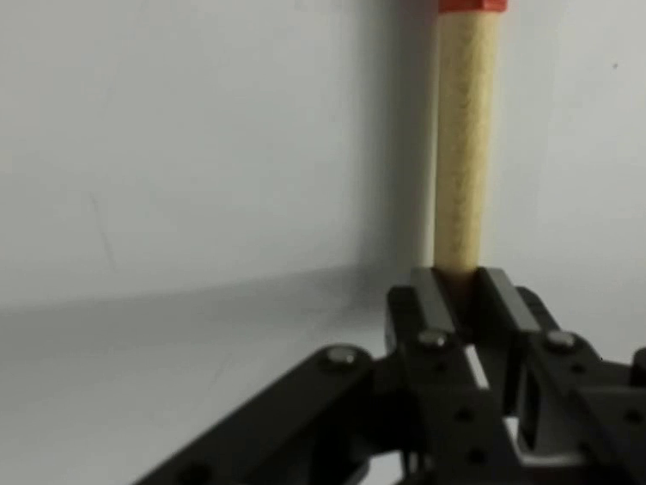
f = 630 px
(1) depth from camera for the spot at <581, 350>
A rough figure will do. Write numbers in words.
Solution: thirteen centimetres
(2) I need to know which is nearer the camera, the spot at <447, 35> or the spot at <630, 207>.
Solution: the spot at <447, 35>
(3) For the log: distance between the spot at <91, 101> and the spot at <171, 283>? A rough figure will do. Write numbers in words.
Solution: five centimetres
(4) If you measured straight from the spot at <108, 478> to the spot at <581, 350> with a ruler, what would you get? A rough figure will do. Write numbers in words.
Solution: twelve centimetres
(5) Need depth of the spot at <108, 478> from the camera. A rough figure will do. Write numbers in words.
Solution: sixteen centimetres
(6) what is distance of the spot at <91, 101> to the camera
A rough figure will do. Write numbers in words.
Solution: fourteen centimetres
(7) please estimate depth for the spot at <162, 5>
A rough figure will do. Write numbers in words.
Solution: fourteen centimetres
